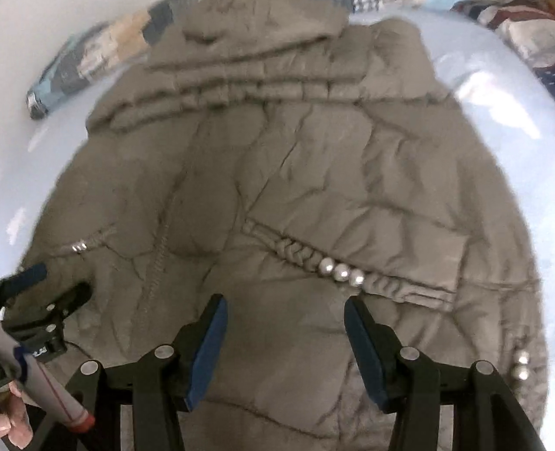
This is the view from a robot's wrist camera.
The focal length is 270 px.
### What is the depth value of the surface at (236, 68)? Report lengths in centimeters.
24.1 centimeters

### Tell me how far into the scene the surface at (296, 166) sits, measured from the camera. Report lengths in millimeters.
196 millimeters

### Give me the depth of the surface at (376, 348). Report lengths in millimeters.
75 millimeters

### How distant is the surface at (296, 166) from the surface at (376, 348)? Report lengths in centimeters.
14.8 centimeters

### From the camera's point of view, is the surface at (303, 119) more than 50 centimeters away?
No

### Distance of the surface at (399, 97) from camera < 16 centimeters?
No

